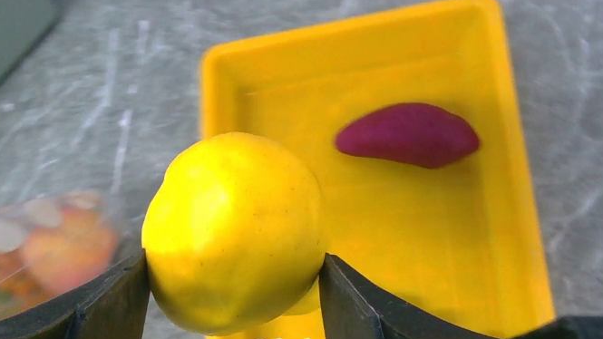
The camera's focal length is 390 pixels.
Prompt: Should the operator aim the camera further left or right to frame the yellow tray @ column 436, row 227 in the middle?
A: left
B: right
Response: B

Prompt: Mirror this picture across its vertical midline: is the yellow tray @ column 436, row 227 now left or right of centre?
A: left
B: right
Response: A

